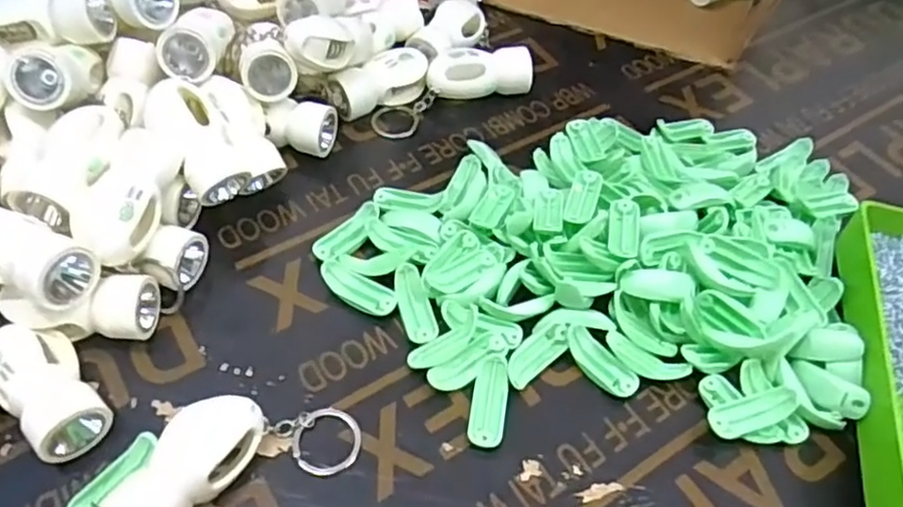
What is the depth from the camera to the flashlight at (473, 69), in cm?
44.5
